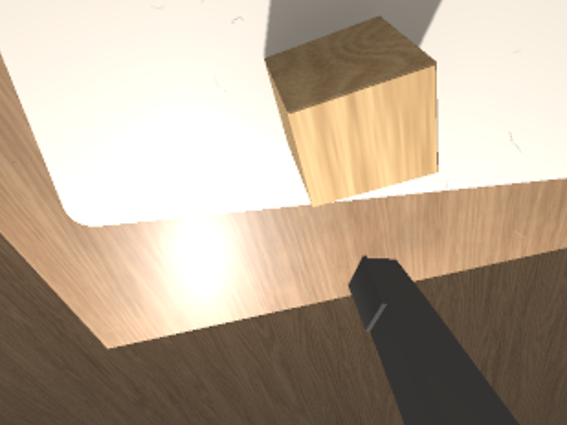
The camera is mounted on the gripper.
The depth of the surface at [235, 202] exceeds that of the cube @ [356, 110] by 69 mm.
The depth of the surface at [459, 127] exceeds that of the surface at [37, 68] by 61 mm.
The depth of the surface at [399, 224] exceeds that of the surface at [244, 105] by 67 mm.
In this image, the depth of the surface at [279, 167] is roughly 189 mm.
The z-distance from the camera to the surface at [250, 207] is 202 mm.
